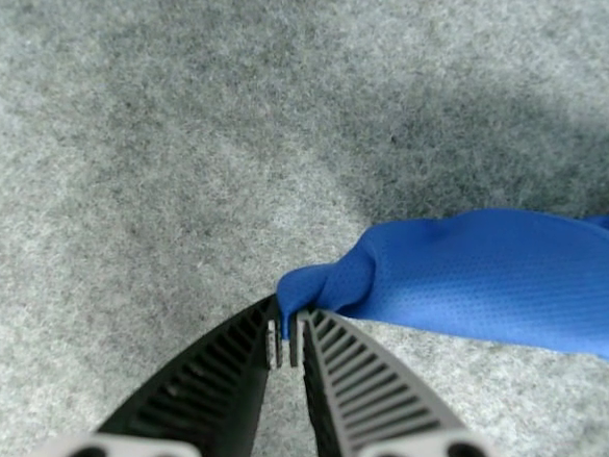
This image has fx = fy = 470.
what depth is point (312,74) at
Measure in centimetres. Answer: around 15.1 centimetres
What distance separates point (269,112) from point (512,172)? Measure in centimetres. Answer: around 8.5 centimetres
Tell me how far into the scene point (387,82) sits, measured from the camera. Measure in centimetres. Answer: around 15.3 centimetres
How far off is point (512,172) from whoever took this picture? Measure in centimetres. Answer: around 16.3 centimetres
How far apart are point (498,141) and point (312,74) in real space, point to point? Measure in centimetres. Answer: around 6.6 centimetres
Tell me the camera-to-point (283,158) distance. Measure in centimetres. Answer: around 15.7 centimetres
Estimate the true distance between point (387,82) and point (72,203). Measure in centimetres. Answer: around 11.1 centimetres
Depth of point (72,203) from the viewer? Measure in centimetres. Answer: around 15.8 centimetres
